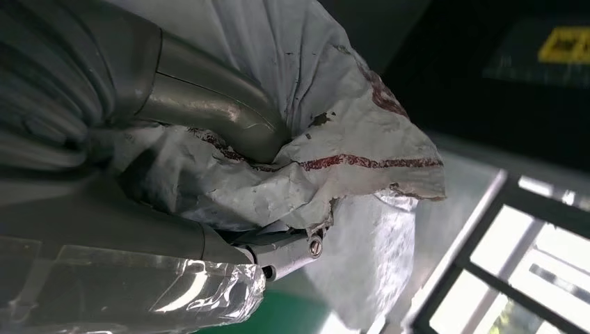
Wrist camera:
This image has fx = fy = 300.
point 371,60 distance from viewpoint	27.1 cm.
